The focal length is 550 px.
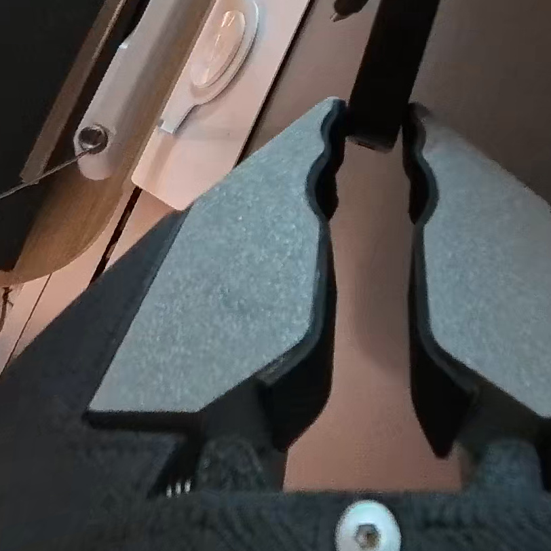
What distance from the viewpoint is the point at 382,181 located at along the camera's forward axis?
226 mm

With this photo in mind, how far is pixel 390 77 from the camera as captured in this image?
0.11 metres

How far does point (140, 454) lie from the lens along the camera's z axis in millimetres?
70

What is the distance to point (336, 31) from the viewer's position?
0.928 feet

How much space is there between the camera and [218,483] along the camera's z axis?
0.07 metres
